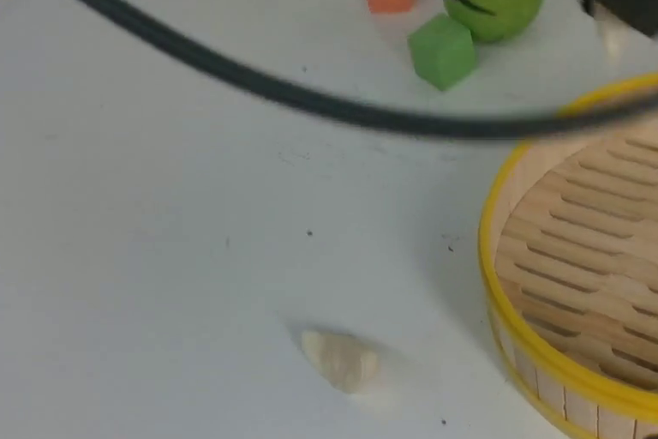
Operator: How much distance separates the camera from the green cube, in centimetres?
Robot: approximately 56.6 centimetres
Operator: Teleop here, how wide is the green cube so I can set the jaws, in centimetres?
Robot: approximately 4.9 centimetres
